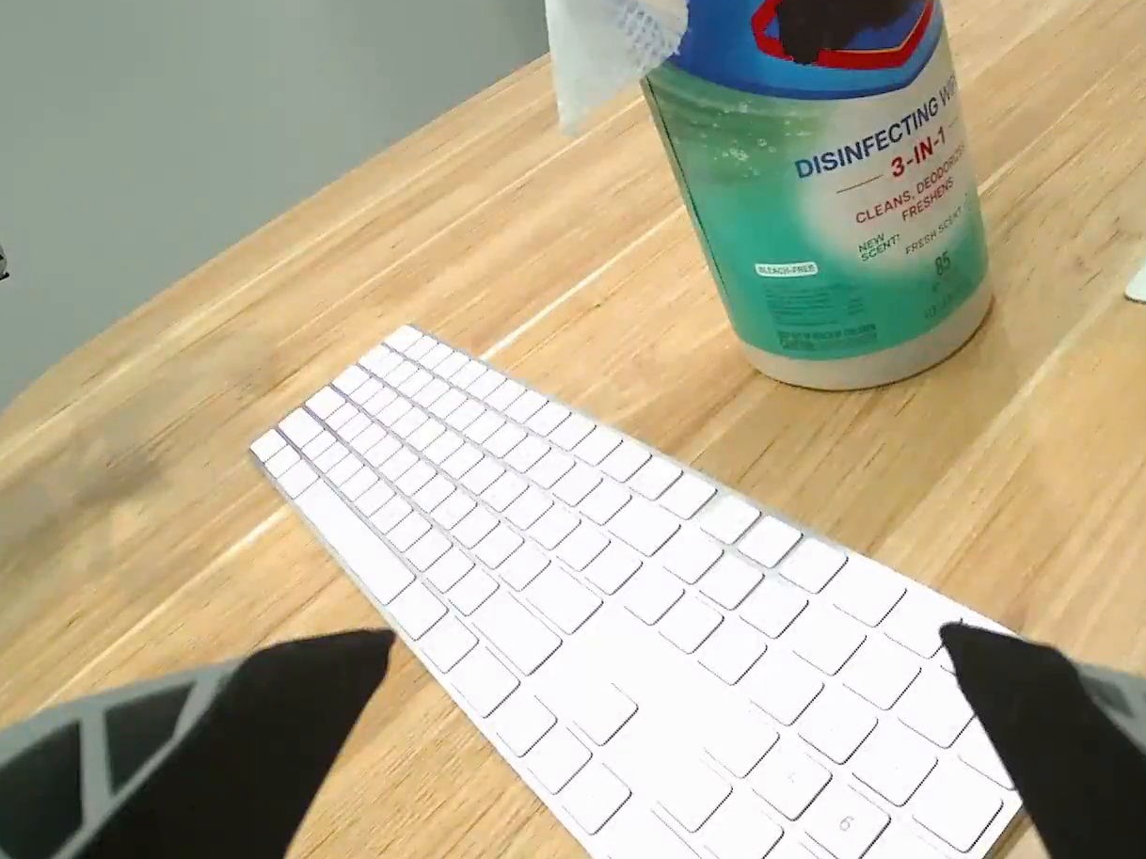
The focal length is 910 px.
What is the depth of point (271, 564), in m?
0.397
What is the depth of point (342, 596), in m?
0.360
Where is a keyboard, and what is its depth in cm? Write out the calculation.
Position in the image: (722, 691)
Endpoints: (517, 772), (786, 520)
Span in the image = sqrt((786 - 517)^2 + (772 - 520)^2) = 369 px
True span: about 11.2 cm
Depth = focal length * true span / span in the image = 910 * 11.2 / 369 = 27.6 cm
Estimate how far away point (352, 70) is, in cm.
200.8
